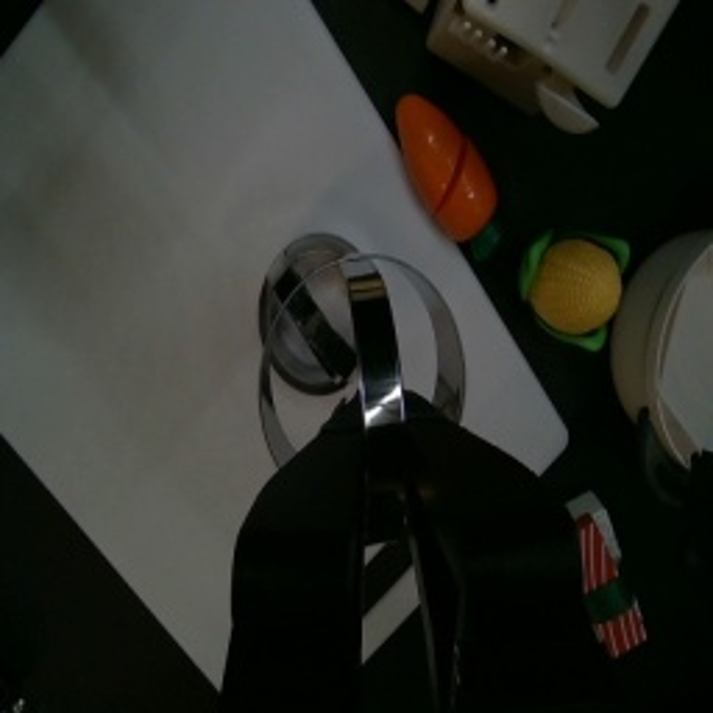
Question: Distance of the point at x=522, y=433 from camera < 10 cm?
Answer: no

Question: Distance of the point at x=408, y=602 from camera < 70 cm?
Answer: yes

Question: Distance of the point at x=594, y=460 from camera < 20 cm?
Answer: no

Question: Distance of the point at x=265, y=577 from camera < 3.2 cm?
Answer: no

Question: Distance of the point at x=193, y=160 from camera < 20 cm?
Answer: no

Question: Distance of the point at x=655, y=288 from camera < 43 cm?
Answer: yes

